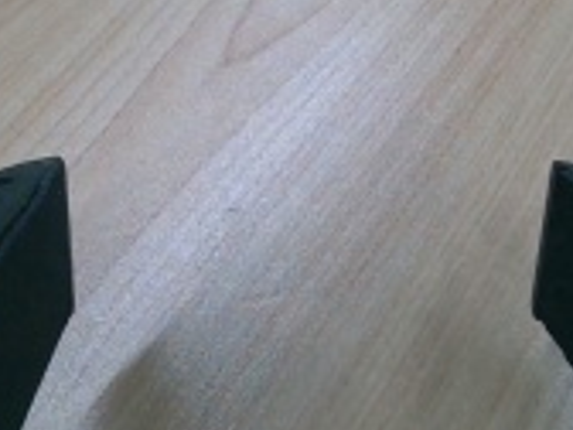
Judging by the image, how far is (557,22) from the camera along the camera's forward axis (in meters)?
0.146

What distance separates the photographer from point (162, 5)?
0.152 m

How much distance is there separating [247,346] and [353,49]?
0.063m

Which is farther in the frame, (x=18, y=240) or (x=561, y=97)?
(x=561, y=97)

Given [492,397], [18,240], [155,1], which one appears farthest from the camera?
[155,1]

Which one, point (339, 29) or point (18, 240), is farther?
point (339, 29)

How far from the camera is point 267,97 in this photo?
140 millimetres

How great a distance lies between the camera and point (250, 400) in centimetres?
11.2

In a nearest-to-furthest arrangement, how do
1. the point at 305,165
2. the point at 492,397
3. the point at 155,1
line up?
the point at 492,397, the point at 305,165, the point at 155,1

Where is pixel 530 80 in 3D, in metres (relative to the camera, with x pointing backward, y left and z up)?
(-0.140, -0.045, 0.025)

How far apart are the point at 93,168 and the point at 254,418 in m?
0.054

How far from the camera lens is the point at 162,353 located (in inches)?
4.56

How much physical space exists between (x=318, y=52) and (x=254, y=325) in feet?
0.188

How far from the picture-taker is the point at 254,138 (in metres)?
0.135

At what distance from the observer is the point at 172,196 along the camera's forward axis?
0.130 m

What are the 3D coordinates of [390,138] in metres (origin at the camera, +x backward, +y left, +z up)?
(-0.134, -0.018, 0.014)

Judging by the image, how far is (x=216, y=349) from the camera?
0.116 metres

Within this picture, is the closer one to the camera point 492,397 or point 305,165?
point 492,397

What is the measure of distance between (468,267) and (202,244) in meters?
0.044

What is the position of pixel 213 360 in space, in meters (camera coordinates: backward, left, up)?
(-0.115, 0.012, -0.022)

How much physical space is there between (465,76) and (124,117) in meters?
0.065

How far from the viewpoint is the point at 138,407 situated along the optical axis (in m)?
0.112

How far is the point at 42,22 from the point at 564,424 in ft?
0.402
